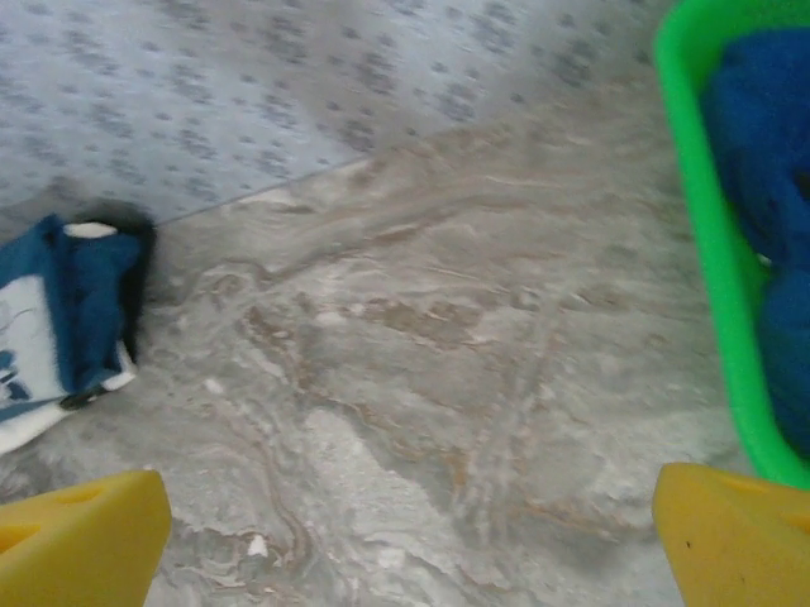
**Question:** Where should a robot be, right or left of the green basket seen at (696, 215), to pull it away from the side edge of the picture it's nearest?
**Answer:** Left.

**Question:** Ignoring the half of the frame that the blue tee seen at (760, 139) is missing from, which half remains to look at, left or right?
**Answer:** Right.

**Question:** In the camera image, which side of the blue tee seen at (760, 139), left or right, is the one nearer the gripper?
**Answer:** Left.

